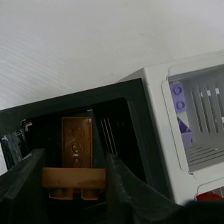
In this picture, how far from the camera is the black container at (16, 123)? [cm] Round it. Digits only.
18
What is the distance between pixel (108, 141) and the brown lego at (73, 178), measured point to point? [cm] Round it. Digits only.
15
Identify the one closer to the camera: the brown lego at (73, 178) or pixel (108, 141).
brown lego at (73, 178)
